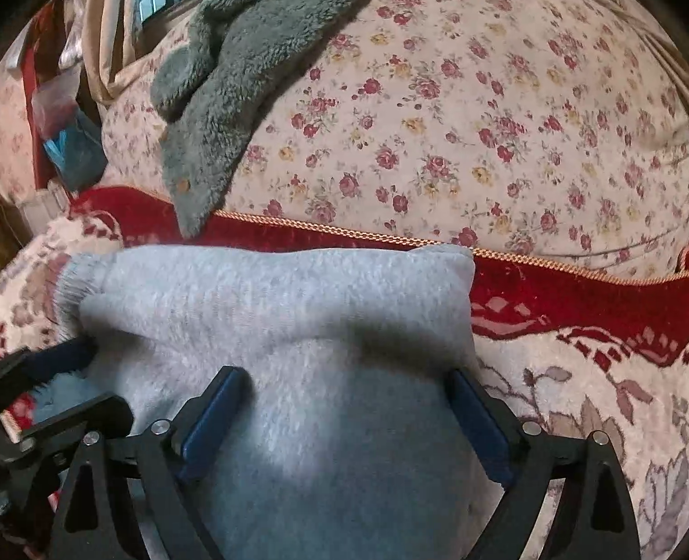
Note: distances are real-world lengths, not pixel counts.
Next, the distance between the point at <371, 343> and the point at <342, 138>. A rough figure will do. About 12 in apart.
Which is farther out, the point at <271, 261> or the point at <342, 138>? The more distant is the point at <342, 138>.
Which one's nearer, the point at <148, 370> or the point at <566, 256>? The point at <148, 370> is in front.
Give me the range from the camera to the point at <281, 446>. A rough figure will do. Close to 3 in.
